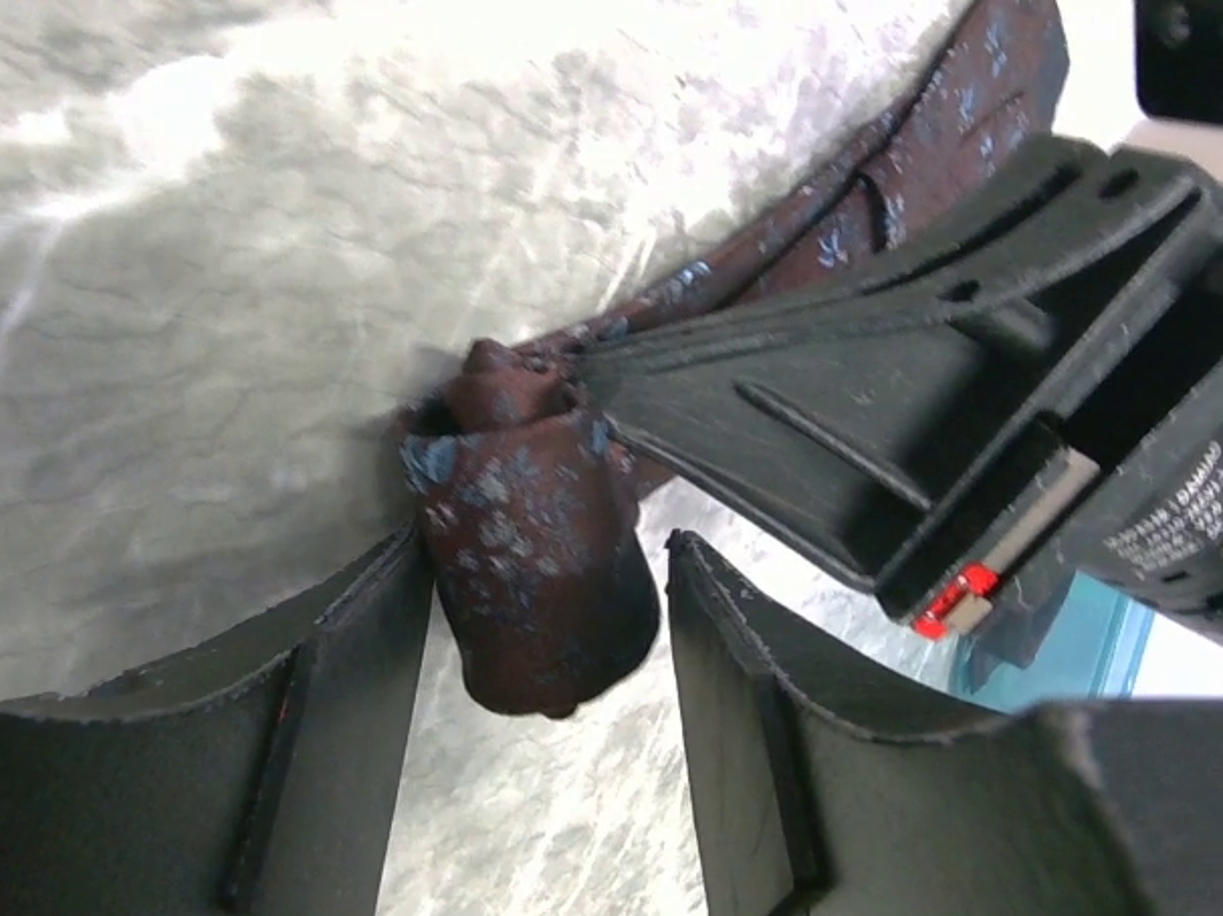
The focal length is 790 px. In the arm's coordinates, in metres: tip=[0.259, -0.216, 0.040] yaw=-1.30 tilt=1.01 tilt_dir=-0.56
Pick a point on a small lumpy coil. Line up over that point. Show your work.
Small lumpy coil: at (533, 565)
Spot straight below the gripper: (549, 542)
Error right in the picture ≈ -0.012 m
Error up in the picture ≈ 0.001 m
Picture right, in the arm's axes = (cos(yaw), sin(yaw)) = (cos(-1.30), sin(-1.30)) = (0.267, -0.964)
Picture up, in the arm's axes = (-sin(yaw), cos(yaw)) = (0.964, 0.267)
Move = error right × picture right + error up × picture up = -0.012 × (0.267, -0.964) + 0.001 × (0.964, 0.267) = (-0.002, 0.012) m
Goal = tip + move = (0.259, -0.216) + (-0.002, 0.012) = (0.257, -0.204) m
Length of the move = √((-0.002)² + 0.012²) = 0.012 m
Lined up before the move (within 0.02 m)? 0.012 < 0.02, so yes
